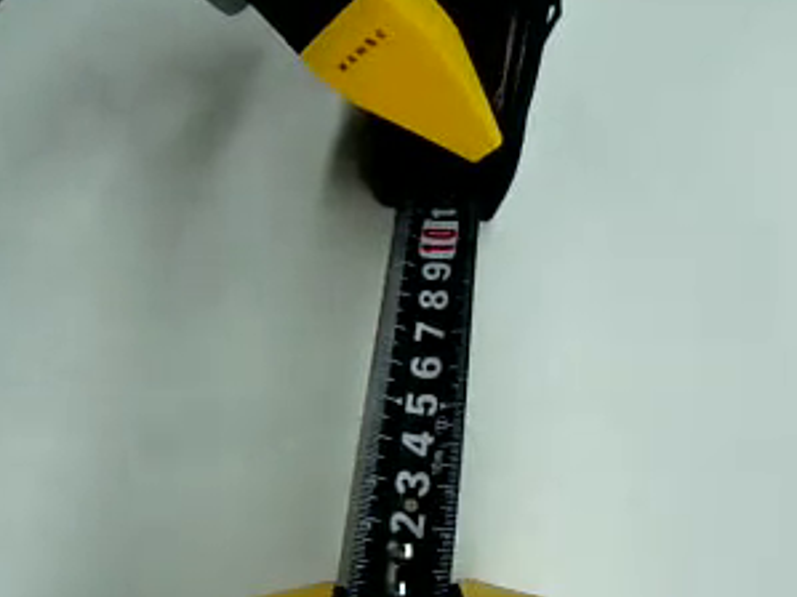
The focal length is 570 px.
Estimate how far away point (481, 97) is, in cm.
11.9
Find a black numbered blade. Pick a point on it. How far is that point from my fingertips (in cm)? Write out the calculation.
Where the fingertips would meet: pixel (421, 577), depth ≈ 12.5 cm
Black numbered blade: pixel (398, 555), depth ≈ 11.3 cm
Forward = object depth - fingertip depth = 11.3 - 12.5 = -1.2 cm
Right of the fingertips ≈ -0.5 cm
Down from the fingertips ≈ -1.2 cm
Straight-line distance = √(forward² + right² + down²) = √((-1.2)² + (-0.5)² + (-1.2)²) = 1.8 cm
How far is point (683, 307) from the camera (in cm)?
16.3
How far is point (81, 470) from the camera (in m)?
0.138
